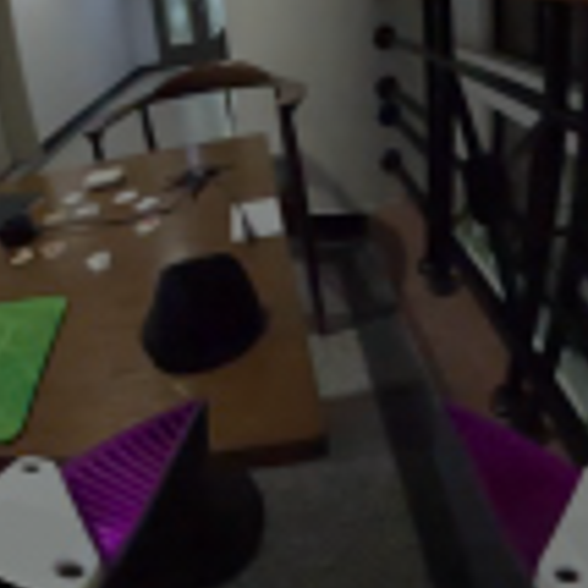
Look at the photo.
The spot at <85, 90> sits 4.46 metres from the camera.
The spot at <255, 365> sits 0.39 metres from the camera.
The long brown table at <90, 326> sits 0.46 metres from the camera.
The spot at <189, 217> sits 0.63 metres from the camera.
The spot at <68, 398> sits 0.38 metres from the camera.
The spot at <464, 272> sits 1.27 metres from the camera.
